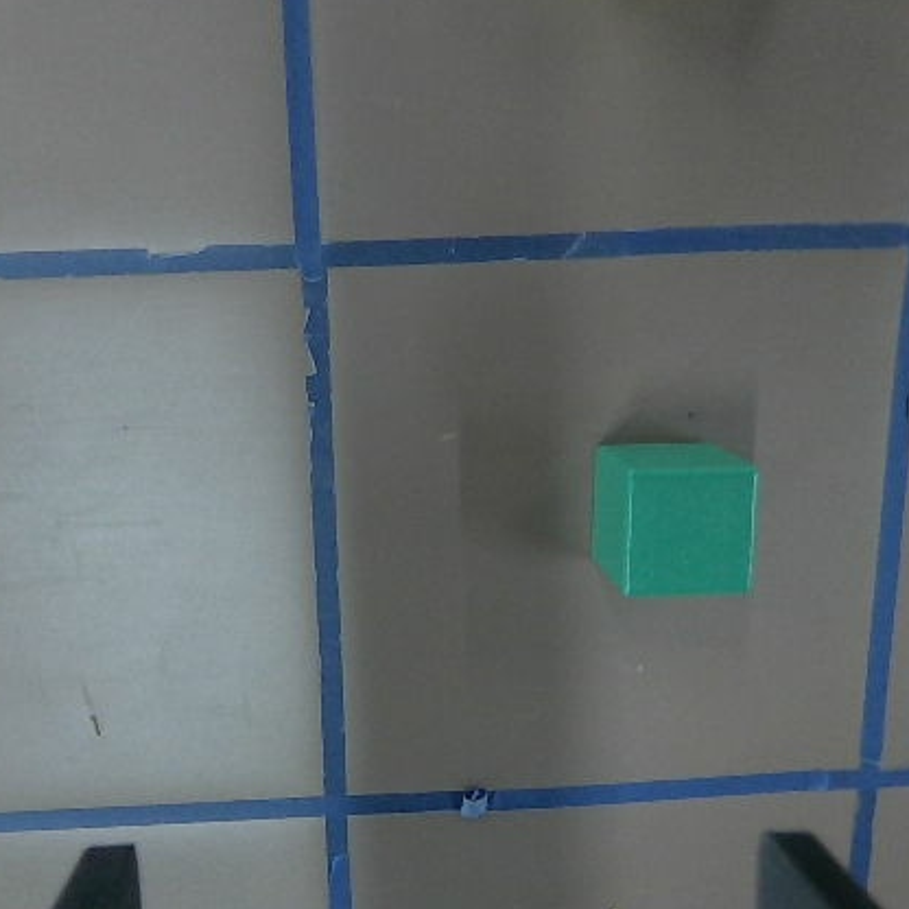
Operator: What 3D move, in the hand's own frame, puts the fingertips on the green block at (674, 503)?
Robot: Right by 4.2 in, up by 1.2 in and forward by 8.9 in
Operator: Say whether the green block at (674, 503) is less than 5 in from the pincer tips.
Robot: No
